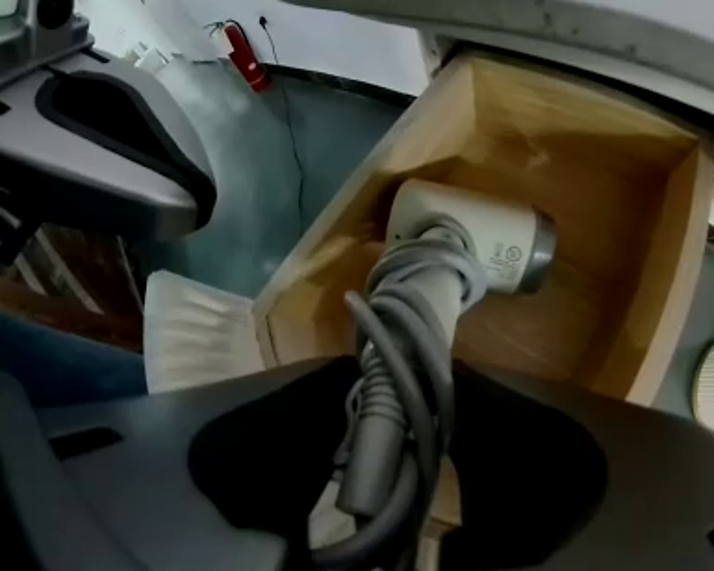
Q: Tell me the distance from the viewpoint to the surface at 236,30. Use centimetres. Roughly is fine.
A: 111 cm
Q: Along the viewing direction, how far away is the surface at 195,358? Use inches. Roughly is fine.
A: 6 in
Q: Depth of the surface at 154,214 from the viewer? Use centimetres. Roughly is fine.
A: 9 cm
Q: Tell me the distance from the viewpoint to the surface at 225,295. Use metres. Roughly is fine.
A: 0.18 m
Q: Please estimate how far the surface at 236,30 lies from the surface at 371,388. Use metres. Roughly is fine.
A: 1.86 m
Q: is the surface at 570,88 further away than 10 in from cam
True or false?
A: false
